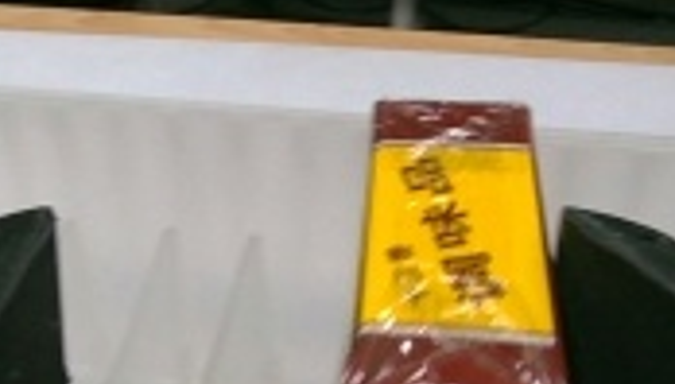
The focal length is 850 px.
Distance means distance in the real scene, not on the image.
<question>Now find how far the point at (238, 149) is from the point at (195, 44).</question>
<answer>about 8.9 in</answer>
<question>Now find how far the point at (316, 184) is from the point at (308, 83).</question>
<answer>about 7.5 in</answer>
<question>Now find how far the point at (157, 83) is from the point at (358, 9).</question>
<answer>about 61.4 in</answer>
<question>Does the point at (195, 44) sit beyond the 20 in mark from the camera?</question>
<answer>no</answer>
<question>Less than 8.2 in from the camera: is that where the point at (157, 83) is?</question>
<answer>no</answer>
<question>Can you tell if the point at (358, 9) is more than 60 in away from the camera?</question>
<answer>yes</answer>
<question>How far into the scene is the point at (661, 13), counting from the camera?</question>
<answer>about 79.7 in</answer>
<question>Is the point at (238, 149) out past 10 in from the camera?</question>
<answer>no</answer>
